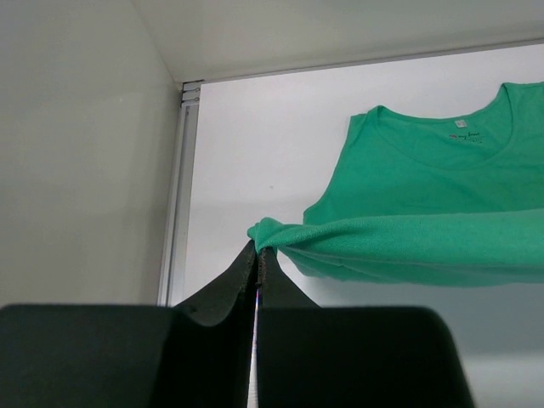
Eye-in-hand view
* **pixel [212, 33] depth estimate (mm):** 673
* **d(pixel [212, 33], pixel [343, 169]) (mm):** 384
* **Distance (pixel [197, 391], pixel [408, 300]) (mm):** 523
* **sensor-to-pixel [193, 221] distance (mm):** 613
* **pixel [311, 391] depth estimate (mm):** 29
